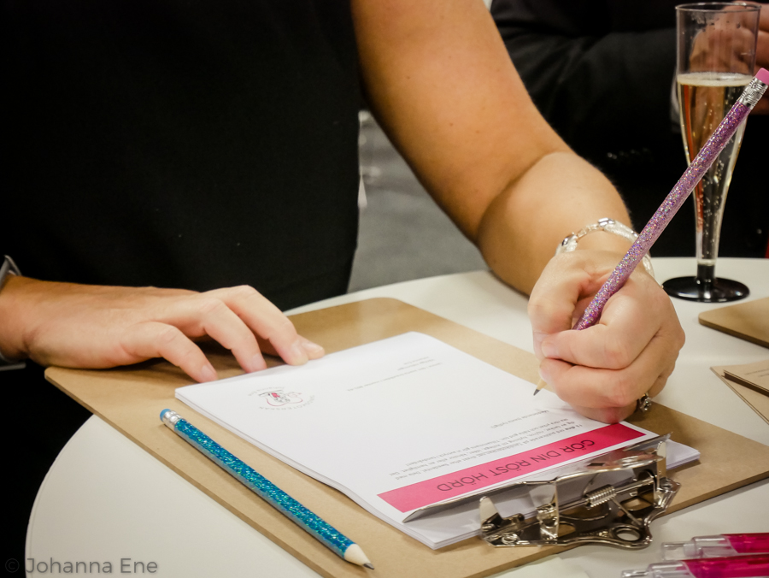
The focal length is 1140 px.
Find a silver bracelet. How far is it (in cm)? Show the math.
Pixel: (608, 228)
Edge pixels: (566, 237), (648, 254)
Apparent size = √((648 - 566)² + (254 - 237)²) = 84 px
Real size ≈ 5.3 cm
Distance from the camera = focal length × real size / apparent size = 1140 × 5.3 / 84 = 71.9 cm
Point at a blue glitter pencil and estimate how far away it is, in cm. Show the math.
Pixel: (268, 492)
Edge pixels: (161, 413), (372, 569)
Apparent size = √((372 - 161)² + (569 - 413)²) = 262 px
Real size ≈ 11.5 cm
Distance from the camera = focal length × real size / apparent size = 1140 × 11.5 / 262 = 50.0 cm
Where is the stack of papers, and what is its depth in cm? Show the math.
Pixel: (411, 427)
Edge pixels: (176, 392), (693, 457)
Apparent size = √((693 - 176)² + (457 - 392)²) = 521 px
Real size ≈ 25.7 cm
Distance from the camera = focal length × real size / apparent size = 1140 × 25.7 / 521 = 56.2 cm
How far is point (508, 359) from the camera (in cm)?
64.6
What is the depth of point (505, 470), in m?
0.515
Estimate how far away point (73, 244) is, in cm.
81.4
